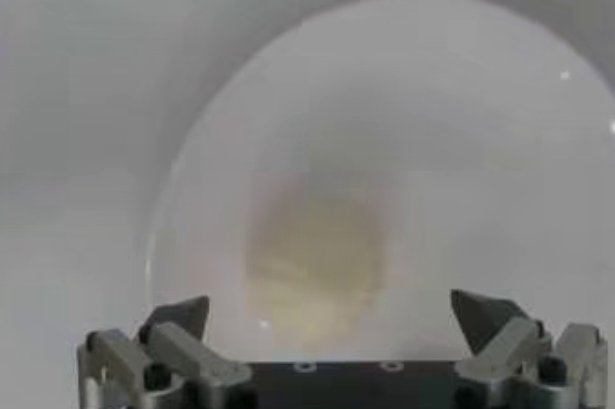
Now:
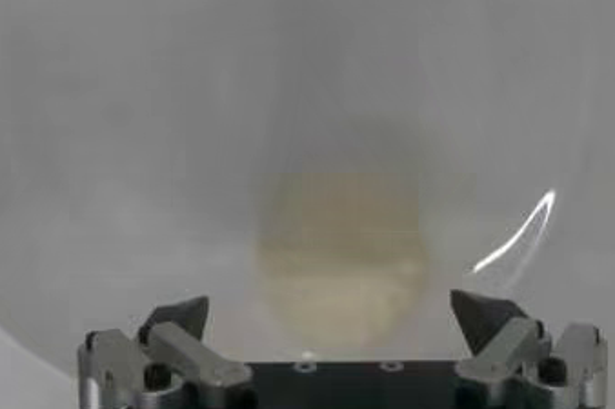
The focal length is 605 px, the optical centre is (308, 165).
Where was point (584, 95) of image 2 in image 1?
out of view
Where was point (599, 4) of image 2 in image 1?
out of view
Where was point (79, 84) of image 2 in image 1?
[281, 259]
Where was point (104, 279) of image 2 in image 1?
hidden
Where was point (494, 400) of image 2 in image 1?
on the gripper
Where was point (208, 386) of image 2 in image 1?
on the gripper
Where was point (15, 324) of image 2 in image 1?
out of view
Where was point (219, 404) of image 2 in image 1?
on the gripper
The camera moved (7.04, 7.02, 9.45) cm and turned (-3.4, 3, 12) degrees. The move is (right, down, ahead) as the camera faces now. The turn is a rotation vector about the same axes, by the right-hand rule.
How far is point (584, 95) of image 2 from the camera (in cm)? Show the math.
Same point in image 1: out of view, so can't triangulate
Estimated depth: about 32.4 cm
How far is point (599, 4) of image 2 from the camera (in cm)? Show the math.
Same point in image 1: out of view, so can't triangulate
Estimated depth: about 32.3 cm
